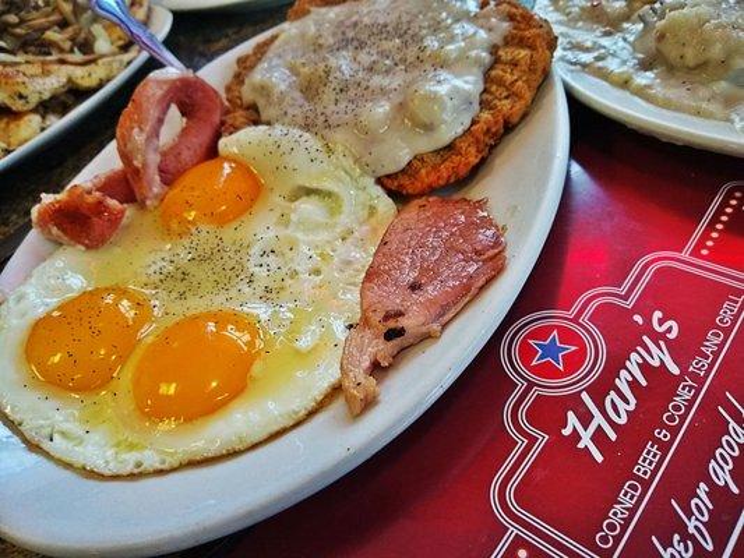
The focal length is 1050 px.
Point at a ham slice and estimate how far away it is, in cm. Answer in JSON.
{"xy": [419, 283], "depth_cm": 32.6}
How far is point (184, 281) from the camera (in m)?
0.361
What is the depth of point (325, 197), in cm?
37.3
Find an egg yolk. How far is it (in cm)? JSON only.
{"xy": [196, 366], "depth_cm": 32.4}
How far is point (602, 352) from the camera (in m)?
0.321
